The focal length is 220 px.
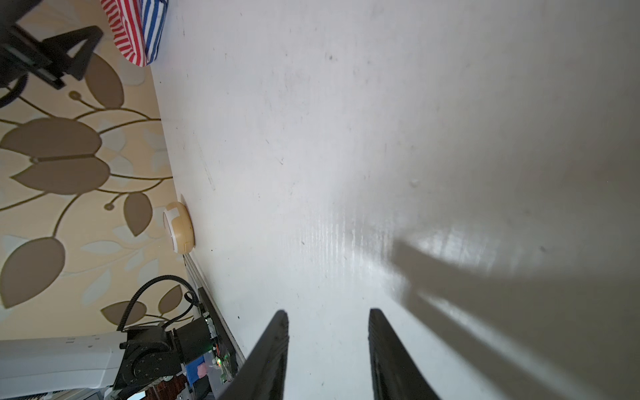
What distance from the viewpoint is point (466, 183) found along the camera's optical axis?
7.1cm

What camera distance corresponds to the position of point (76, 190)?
0.51 m

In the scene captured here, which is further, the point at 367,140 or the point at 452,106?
the point at 367,140

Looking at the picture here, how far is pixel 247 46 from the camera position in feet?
0.50

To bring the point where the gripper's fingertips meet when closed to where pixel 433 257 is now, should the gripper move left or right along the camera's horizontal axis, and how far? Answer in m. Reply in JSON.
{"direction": "right", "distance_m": 0.042}

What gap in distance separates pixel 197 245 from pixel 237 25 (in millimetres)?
447

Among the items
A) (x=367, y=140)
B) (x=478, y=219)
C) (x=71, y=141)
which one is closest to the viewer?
(x=478, y=219)

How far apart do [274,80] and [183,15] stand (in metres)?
0.21

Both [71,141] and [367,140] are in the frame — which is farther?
[71,141]

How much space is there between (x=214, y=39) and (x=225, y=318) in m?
0.41

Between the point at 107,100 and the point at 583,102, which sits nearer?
the point at 583,102

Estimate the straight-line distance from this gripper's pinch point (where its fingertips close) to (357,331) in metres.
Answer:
0.05

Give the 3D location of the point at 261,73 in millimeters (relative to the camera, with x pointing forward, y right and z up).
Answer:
(146, -43, 74)

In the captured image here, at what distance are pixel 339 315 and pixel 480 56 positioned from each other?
13.5cm

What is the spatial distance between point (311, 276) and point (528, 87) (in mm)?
138

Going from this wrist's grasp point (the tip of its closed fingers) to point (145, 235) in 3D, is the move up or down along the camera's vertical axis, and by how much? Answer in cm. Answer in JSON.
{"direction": "down", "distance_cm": 5.4}

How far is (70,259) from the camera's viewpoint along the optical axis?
526 mm

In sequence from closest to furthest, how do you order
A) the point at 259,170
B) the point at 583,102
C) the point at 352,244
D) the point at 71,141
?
1. the point at 583,102
2. the point at 352,244
3. the point at 259,170
4. the point at 71,141

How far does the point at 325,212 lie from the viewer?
127mm

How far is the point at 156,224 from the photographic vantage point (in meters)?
0.62

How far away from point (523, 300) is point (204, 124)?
304mm

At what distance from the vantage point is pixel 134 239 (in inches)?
23.57

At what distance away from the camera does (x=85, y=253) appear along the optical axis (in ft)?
1.77

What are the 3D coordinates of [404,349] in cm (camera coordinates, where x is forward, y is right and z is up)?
(7.0, 2.5, -4.6)

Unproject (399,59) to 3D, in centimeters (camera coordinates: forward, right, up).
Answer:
(7.7, 2.5, 4.3)

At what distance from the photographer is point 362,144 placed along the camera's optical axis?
3.79 inches

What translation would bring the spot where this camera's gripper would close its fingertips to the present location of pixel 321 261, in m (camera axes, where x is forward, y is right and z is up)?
(0.046, -0.002, 0.011)
